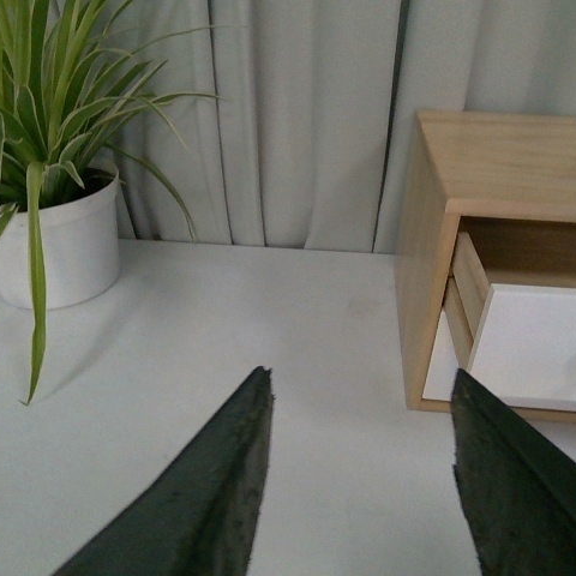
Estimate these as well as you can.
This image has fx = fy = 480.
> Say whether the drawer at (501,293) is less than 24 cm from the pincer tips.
Yes.
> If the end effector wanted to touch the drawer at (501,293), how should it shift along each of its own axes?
Right 9.6 cm, down 6.5 cm, forward 15.1 cm.
